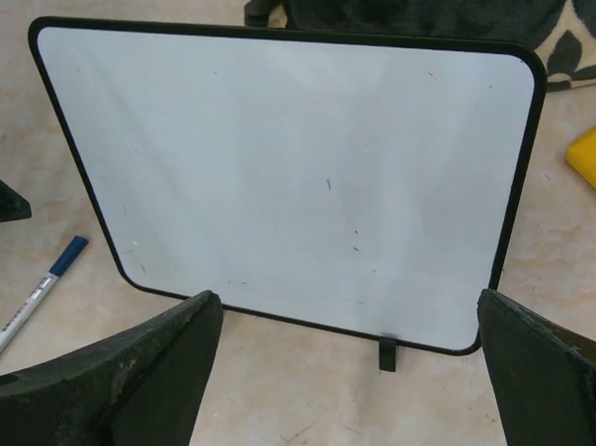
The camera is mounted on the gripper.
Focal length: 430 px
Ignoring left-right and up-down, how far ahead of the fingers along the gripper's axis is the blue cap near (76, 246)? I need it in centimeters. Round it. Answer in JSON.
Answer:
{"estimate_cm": 18}
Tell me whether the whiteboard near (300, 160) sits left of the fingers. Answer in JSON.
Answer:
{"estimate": true}
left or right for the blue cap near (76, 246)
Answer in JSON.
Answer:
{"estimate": "left"}
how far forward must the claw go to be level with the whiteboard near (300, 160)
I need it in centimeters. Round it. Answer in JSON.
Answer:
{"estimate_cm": 12}
